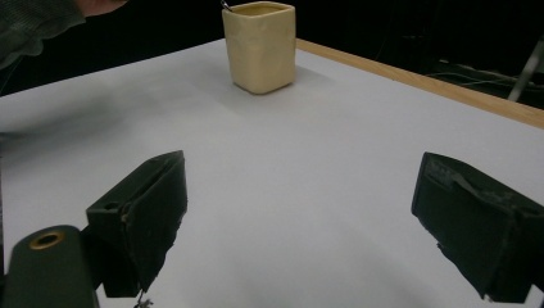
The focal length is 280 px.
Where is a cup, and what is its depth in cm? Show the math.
Pixel: (259, 49)
Edge pixels: (226, 47), (295, 47)
Apparent size = 295 - 226 = 69 px
True size ≈ 9.9 cm
Depth = focal length · true size / apparent size = 280 · 9.9 / 69 = 40.2 cm
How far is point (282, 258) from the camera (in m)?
0.21
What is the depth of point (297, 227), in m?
0.23
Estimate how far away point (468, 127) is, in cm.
32.6
